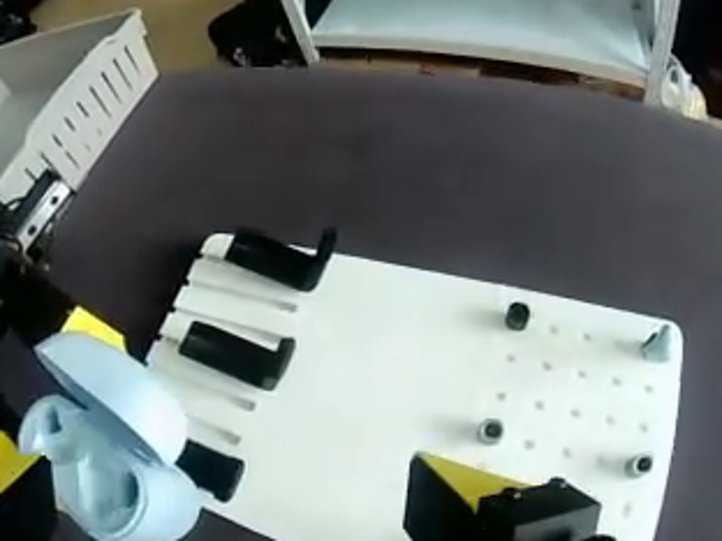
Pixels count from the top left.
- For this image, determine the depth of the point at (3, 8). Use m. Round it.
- 1.68 metres.
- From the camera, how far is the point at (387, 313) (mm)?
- 262 millimetres.
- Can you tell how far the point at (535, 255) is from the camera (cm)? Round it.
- 27 centimetres.
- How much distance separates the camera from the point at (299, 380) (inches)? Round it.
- 10 inches.
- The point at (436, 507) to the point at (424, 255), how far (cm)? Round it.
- 20 centimetres.
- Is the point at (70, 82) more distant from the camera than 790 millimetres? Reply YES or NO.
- NO.
